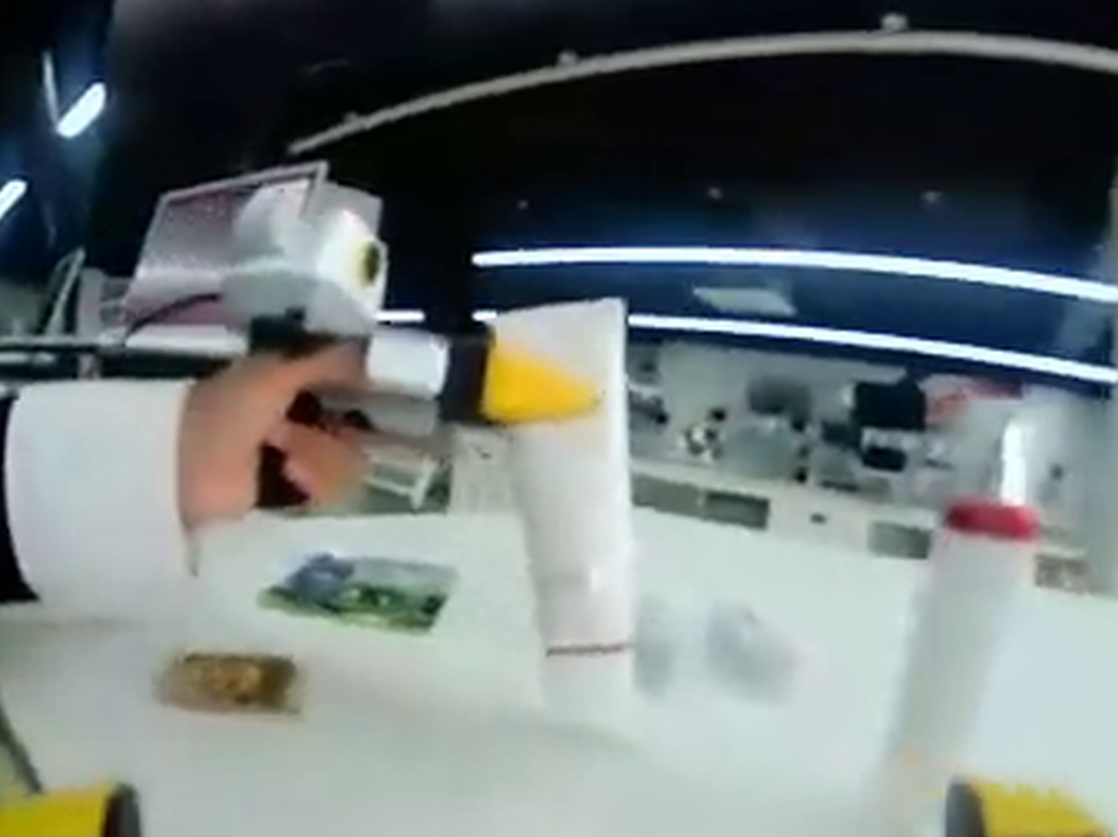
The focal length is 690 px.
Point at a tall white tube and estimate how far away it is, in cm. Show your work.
Location: (567, 464)
Edge pixels: (560, 306), (578, 716)
Apparent span = √((578 − 560)² + (716 − 306)²) = 410 px
Actual span ≈ 18.7 cm
Depth = focal length × actual span ÷ apparent span = 690 × 18.7 ÷ 410 = 31.5 cm
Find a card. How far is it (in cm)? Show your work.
Location: (368, 590)
Edge pixels: (277, 582), (445, 601)
Apparent span = √((445 − 277)² + (601 − 582)²) = 169 px
Actual span ≈ 12.4 cm
Depth = focal length × actual span ÷ apparent span = 690 × 12.4 ÷ 169 = 50.6 cm
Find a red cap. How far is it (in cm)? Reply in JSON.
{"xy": [993, 521], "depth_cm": 19.5}
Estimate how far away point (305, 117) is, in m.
4.004
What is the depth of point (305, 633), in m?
0.381
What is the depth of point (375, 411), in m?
0.305
